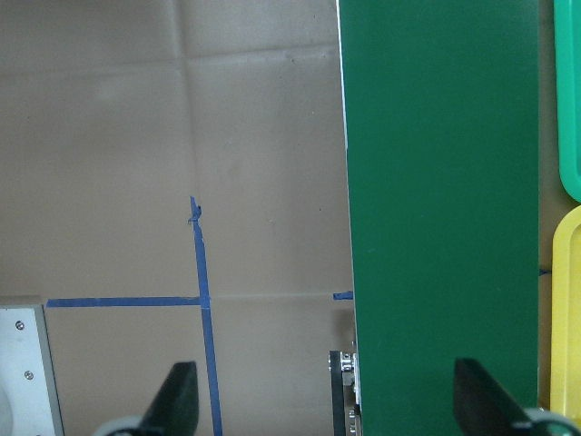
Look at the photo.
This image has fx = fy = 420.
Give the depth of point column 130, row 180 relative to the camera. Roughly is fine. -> Point column 130, row 180 has a depth from the camera of 441 mm.
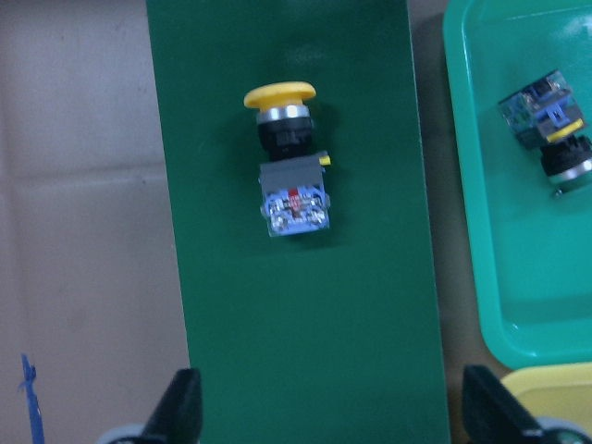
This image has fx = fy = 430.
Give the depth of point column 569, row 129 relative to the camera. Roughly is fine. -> Point column 569, row 129 has a depth from the camera of 263 mm.
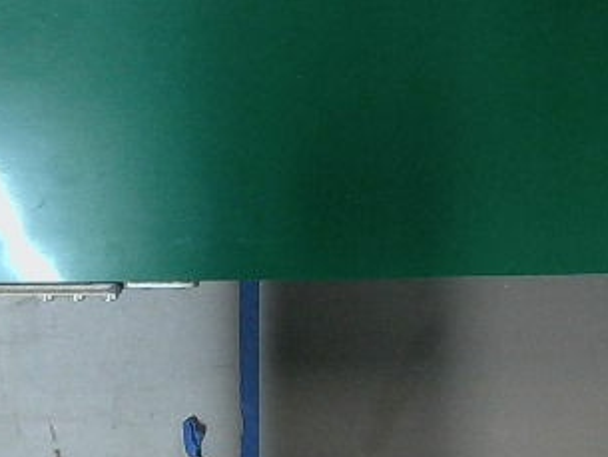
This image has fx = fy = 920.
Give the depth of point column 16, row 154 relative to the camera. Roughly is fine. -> Point column 16, row 154 has a depth from the camera of 384 mm.
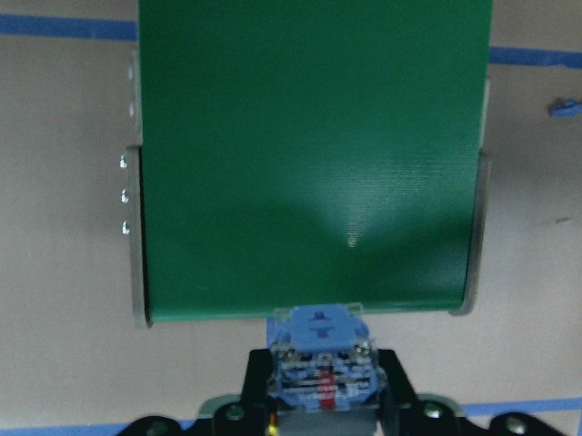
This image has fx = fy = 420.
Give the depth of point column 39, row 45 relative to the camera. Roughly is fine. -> Point column 39, row 45 has a depth from the camera of 222 mm.
